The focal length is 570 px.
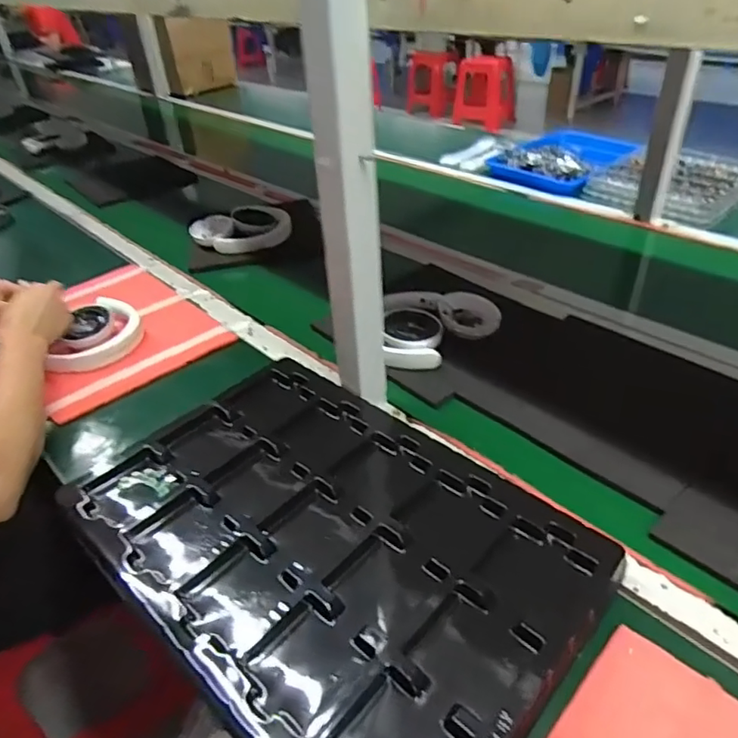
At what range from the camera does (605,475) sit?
59.6 centimetres

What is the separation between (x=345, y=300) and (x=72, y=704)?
105.8 centimetres

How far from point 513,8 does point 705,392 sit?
572mm

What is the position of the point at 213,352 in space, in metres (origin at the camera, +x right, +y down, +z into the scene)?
(-0.222, -0.023, 0.814)

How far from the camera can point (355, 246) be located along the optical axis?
562 millimetres

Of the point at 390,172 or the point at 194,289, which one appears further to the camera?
the point at 390,172

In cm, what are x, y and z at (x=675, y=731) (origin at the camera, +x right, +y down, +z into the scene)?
(21.5, 25.5, 40.0)

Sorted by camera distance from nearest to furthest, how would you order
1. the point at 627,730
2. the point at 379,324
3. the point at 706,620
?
the point at 627,730 < the point at 706,620 < the point at 379,324

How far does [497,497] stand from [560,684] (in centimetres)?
15.8

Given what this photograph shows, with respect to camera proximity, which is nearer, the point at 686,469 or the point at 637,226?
the point at 686,469

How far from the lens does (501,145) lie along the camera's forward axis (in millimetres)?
1459

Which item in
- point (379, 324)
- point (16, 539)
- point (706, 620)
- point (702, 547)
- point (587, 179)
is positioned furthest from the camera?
point (587, 179)

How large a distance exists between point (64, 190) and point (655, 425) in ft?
4.79

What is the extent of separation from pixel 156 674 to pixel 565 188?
1.31m

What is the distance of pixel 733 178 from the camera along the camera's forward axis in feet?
3.70

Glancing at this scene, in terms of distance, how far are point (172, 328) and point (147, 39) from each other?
5.703ft

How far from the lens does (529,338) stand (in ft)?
2.59

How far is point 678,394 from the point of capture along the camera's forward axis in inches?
29.96

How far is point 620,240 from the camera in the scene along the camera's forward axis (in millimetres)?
1117

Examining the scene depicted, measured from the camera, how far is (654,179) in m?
1.03

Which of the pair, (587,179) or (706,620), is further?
(587,179)

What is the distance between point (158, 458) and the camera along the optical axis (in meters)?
0.62

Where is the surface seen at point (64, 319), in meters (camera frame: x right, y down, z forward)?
(-0.428, -0.070, 0.802)
